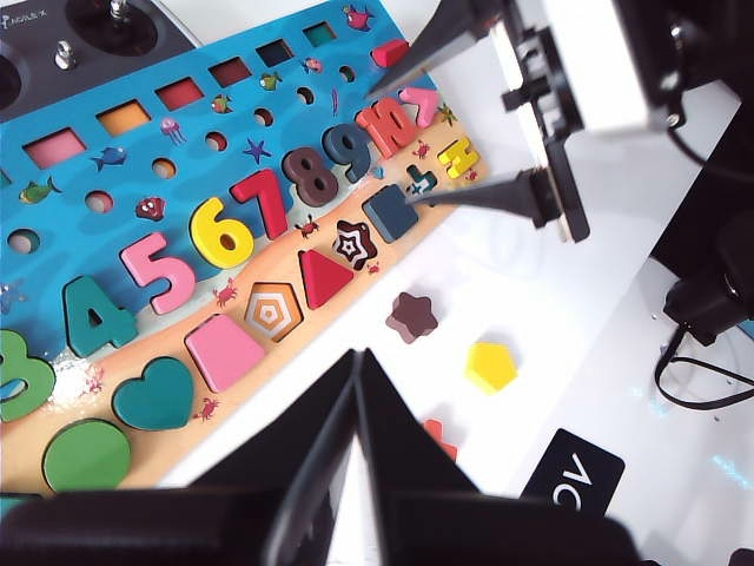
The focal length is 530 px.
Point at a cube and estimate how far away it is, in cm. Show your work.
Pixel: (390, 214)
Edge pixels: (377, 193), (405, 233)
Size in pixels = √((405 - 377)² + (233 - 193)²) = 49 px
Real size ≈ 3.6 cm
Depth = focal length · real size / size in pixels = 530 · 3.6 / 49 = 38.9 cm
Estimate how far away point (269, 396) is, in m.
0.32
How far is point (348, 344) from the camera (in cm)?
36.2
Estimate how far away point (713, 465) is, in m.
0.50
